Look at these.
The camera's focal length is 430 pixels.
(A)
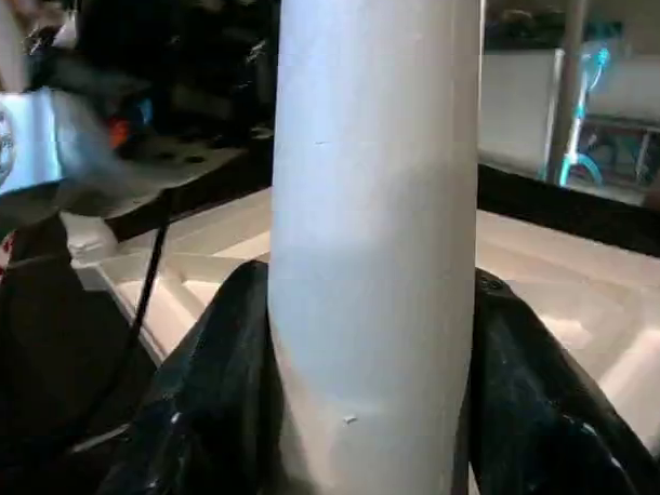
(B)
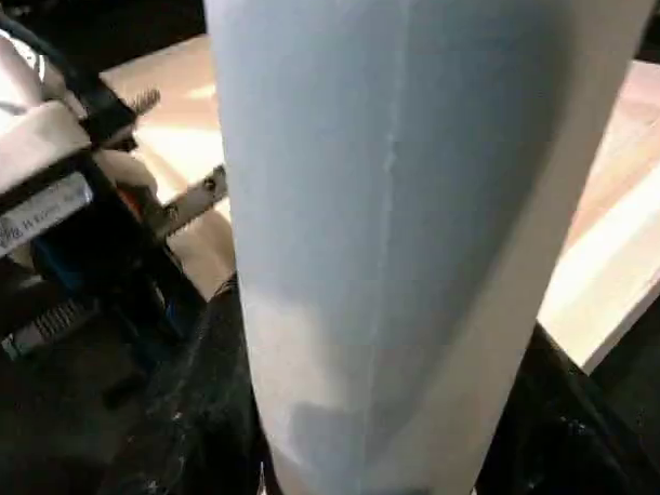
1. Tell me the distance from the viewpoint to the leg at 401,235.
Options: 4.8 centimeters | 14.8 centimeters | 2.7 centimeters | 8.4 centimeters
4.8 centimeters
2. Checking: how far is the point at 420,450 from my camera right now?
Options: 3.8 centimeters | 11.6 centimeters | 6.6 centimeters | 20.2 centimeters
6.6 centimeters
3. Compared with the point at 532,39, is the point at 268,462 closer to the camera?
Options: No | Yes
No
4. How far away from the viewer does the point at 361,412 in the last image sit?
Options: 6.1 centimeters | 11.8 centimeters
6.1 centimeters
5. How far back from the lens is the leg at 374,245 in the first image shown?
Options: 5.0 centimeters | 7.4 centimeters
7.4 centimeters
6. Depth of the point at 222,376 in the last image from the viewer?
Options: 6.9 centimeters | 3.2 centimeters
6.9 centimeters
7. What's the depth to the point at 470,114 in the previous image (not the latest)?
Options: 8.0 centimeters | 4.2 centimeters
8.0 centimeters
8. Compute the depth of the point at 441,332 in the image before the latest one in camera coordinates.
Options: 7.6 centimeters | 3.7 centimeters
7.6 centimeters
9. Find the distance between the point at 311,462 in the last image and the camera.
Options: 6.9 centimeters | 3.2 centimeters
6.9 centimeters
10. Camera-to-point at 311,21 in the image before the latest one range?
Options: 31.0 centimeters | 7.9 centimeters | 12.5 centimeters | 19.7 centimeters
7.9 centimeters
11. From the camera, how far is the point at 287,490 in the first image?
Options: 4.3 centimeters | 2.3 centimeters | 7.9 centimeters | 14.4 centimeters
7.9 centimeters
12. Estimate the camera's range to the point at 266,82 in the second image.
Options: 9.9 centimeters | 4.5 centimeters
4.5 centimeters
